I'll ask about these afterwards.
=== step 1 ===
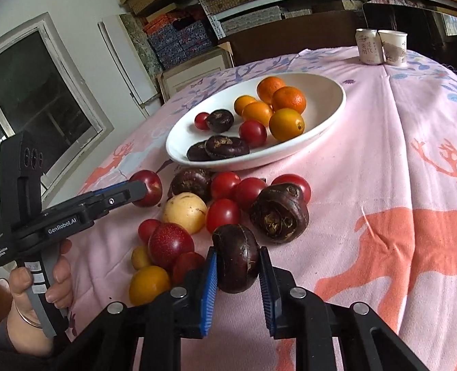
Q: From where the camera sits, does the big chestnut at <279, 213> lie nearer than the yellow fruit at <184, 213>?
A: Yes
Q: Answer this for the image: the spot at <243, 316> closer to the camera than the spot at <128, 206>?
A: Yes
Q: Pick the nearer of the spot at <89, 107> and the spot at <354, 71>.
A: The spot at <354, 71>
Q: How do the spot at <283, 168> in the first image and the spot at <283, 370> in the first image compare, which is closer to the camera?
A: The spot at <283, 370> in the first image
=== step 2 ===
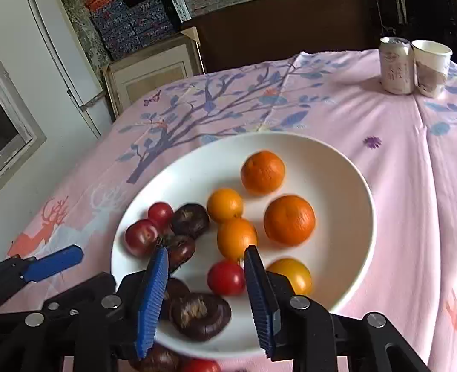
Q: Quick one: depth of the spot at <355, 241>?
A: 7.6 inches
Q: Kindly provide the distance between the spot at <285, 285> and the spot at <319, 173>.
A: 7.9 inches
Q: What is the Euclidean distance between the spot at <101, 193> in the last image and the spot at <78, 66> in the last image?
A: 51.2 inches
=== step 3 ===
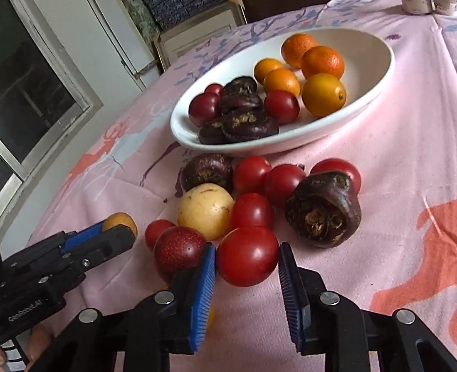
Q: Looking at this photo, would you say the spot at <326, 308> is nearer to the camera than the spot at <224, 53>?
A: Yes
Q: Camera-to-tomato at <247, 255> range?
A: 4.5 inches
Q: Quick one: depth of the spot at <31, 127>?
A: 48.9 inches
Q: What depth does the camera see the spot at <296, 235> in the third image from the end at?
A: 5.2 inches
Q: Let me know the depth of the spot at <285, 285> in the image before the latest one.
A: 3.5 inches
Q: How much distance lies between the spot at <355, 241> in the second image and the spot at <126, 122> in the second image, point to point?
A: 23.3 inches
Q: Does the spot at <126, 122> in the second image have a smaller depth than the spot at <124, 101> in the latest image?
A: Yes
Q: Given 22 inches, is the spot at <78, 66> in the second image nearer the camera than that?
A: No
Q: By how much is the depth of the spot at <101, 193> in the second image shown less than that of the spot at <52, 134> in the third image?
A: 29.2 inches
